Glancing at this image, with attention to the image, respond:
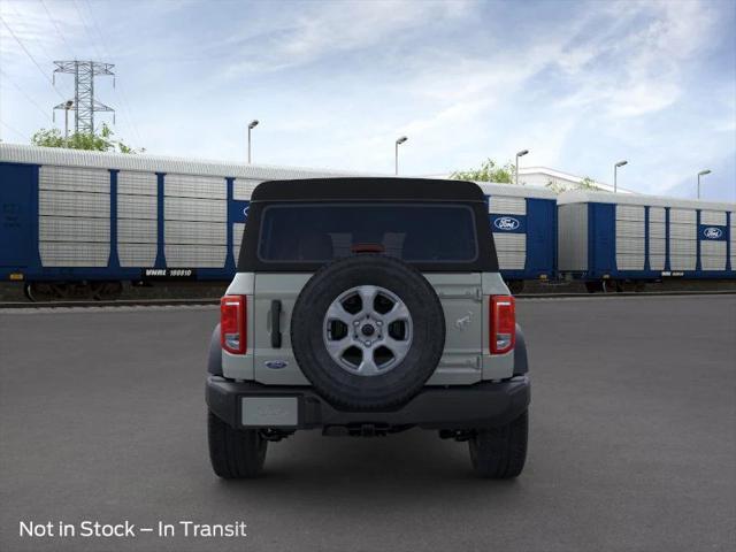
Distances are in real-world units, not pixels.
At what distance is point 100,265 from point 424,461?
17.8 metres

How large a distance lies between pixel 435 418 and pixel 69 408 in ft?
14.6

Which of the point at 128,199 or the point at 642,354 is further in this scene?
the point at 128,199

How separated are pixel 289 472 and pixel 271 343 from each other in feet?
4.04

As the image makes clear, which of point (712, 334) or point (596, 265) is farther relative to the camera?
point (596, 265)

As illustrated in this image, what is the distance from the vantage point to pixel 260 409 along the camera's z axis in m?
4.11

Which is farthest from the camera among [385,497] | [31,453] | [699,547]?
[31,453]

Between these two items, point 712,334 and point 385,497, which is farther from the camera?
point 712,334

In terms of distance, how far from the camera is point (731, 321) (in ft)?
59.1

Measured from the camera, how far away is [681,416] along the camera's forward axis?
6.86m

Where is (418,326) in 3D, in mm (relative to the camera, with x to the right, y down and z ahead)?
(270, 270, 3957)

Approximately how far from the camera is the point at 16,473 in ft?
16.2

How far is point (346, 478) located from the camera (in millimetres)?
4848

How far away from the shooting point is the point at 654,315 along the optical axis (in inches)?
767

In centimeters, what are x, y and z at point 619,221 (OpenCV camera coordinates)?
(1029, -224, 2998)

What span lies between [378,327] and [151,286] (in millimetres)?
19781

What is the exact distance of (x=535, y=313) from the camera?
64.7 ft

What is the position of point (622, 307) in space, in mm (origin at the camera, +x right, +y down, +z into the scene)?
(7851, 975, 22562)

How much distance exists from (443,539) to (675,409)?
434cm

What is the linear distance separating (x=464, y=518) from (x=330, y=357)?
116cm

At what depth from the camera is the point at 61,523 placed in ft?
13.0

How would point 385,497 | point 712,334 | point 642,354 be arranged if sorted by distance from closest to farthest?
point 385,497 → point 642,354 → point 712,334

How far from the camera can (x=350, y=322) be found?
13.1 ft
